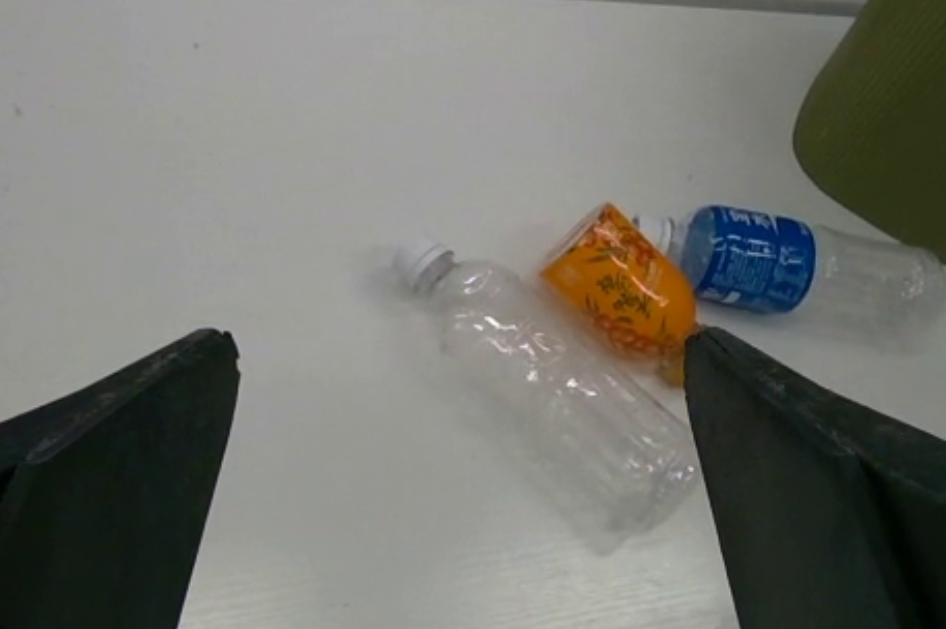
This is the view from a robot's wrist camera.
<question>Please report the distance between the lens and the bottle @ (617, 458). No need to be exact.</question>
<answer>The bottle @ (617, 458) sits about 0.42 m away.</answer>
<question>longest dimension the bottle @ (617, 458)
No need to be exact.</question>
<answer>Somewhere around 0.20 m.</answer>
